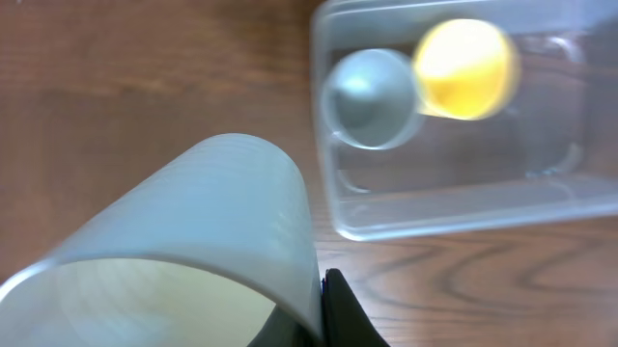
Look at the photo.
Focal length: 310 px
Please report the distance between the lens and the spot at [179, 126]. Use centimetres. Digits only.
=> 32
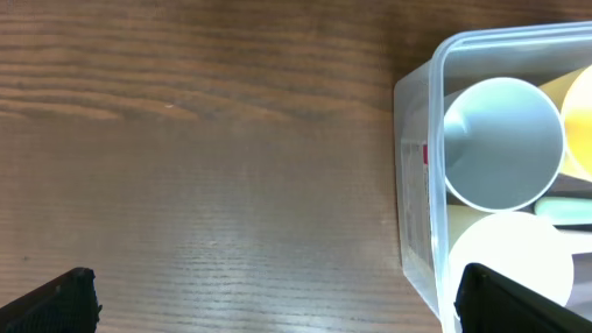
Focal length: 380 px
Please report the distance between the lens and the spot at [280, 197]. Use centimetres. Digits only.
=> 30
